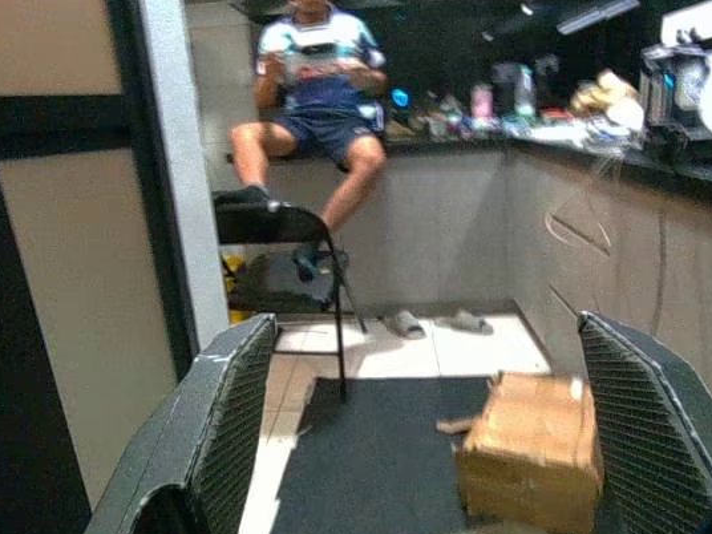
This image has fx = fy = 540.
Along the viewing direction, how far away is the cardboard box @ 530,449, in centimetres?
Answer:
114.6
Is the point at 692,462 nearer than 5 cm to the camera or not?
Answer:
no
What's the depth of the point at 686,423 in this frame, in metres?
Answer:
0.074
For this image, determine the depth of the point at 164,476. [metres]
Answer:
0.069
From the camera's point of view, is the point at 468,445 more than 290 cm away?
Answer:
no
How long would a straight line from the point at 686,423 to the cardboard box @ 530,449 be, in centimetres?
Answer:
117.8
